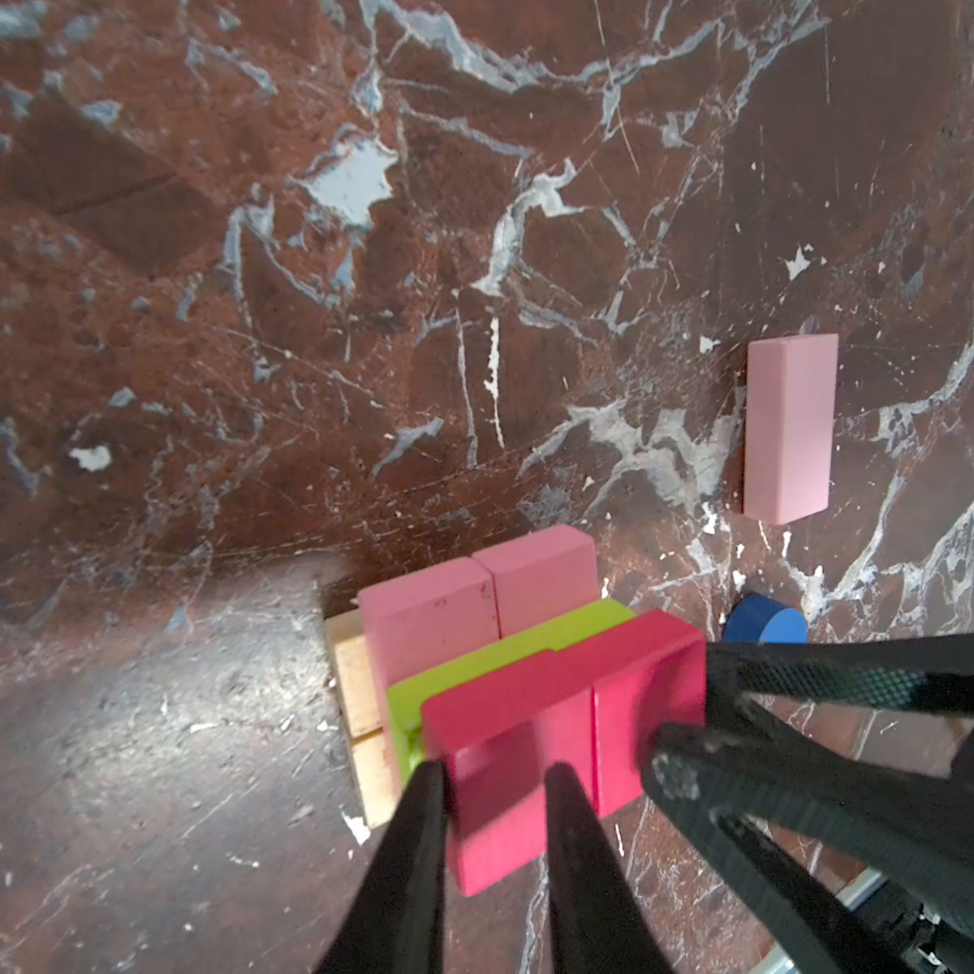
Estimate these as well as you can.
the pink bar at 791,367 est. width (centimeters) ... 3
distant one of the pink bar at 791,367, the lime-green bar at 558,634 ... pink bar
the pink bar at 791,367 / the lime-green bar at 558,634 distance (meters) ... 0.12
